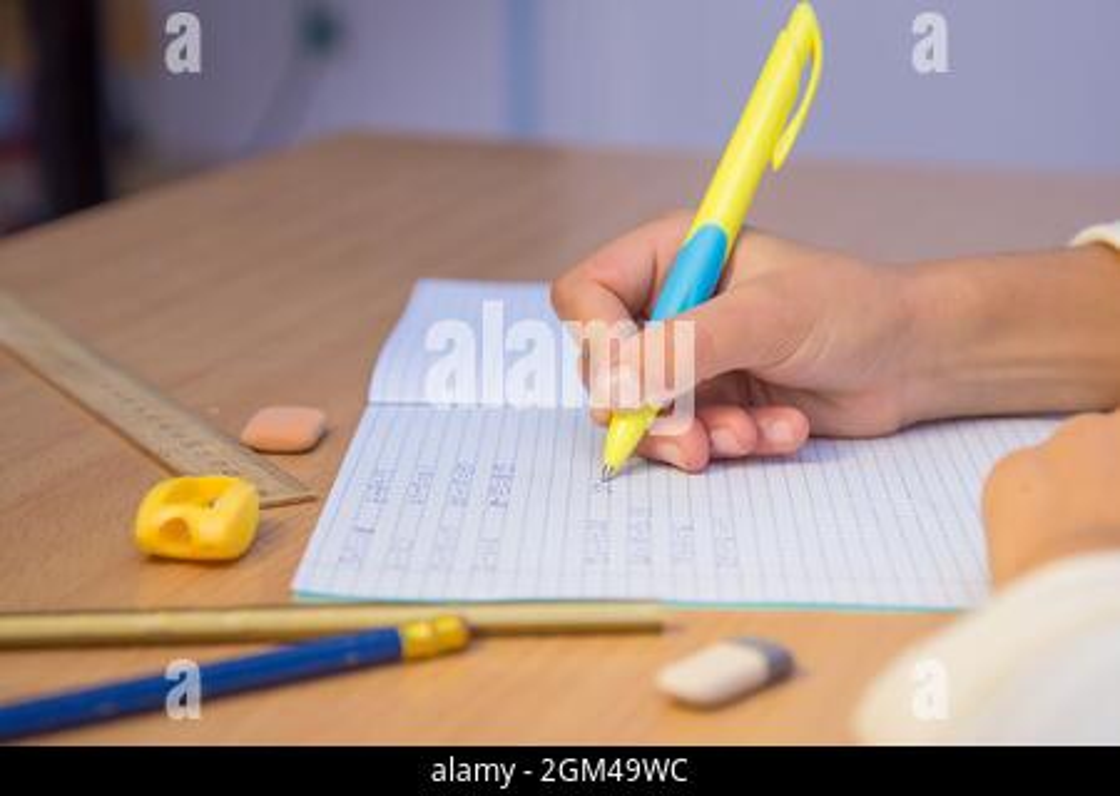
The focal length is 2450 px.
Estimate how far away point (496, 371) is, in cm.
83.4
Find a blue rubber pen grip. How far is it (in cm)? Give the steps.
Pixel: (693, 272)
Edge pixels: (663, 319), (720, 230)
Size in the image = sqrt((720 - 663)^2 + (319 - 230)^2) = 106 px
Physical size: about 3.3 cm
Depth = focal length * physical size / size in the image = 2450 * 3.3 / 106 = 76.3 cm
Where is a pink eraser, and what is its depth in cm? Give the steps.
Pixel: (284, 429)
Edge pixels: (242, 434), (324, 424)
Size in the image = sqrt((324 - 242)^2 + (434 - 424)^2) = 83 px
Physical size: about 2.5 cm
Depth = focal length * physical size / size in the image = 2450 * 2.5 / 83 = 73.8 cm
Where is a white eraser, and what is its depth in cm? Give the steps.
Pixel: (725, 672)
Edge pixels: (660, 687), (792, 657)
Size in the image = sqrt((792 - 660)^2 + (687 - 657)^2) = 135 px
Physical size: about 3.3 cm
Depth = focal length * physical size / size in the image = 2450 * 3.3 / 135 = 59.9 cm
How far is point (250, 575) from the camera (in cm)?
65.5
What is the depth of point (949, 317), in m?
0.81
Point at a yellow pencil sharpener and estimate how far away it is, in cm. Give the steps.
Pixel: (200, 518)
Edge pixels: (138, 526), (260, 511)
Size in the image = sqrt((260 - 138)^2 + (526 - 511)^2) = 123 px
Physical size: about 3.3 cm
Depth = focal length * physical size / size in the image = 2450 * 3.3 / 123 = 65.7 cm
